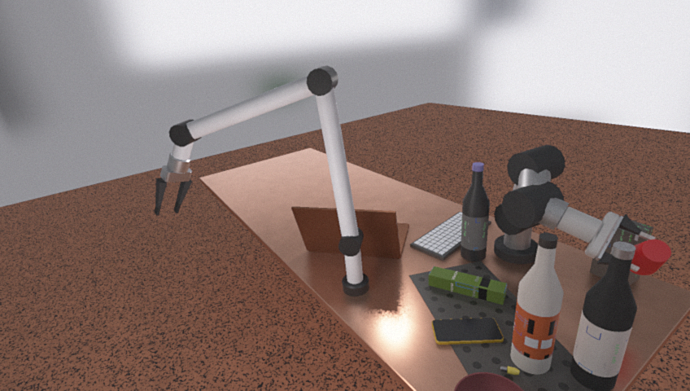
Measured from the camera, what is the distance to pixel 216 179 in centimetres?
203.9

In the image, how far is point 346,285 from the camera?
1014mm

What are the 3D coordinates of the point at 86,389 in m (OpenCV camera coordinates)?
(-1.108, 0.832, 1.560)

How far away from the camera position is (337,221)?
111.4 cm

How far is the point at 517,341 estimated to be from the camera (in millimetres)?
745

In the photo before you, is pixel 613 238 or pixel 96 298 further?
pixel 96 298

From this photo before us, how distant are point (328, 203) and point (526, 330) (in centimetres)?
102.0

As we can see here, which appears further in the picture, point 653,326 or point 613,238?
point 613,238

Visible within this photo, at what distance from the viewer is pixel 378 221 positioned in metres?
1.072

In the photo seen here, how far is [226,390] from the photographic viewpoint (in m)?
1.491

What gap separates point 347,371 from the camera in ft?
4.987

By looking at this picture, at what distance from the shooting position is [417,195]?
1592 millimetres

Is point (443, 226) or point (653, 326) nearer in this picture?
point (653, 326)

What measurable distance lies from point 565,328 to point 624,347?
0.195 m

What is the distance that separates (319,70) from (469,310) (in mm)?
688

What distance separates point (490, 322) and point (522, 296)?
20.4 centimetres

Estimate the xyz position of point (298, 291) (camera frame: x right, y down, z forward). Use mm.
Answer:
(-262, 536, 2039)

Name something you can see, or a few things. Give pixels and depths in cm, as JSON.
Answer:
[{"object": "bottle", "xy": [605, 324], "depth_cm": 63.8}, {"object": "box", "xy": [468, 284], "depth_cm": 96.0}, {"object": "laptop", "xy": [372, 223], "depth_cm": 108.3}, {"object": "cup", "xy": [650, 256], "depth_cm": 75.9}]
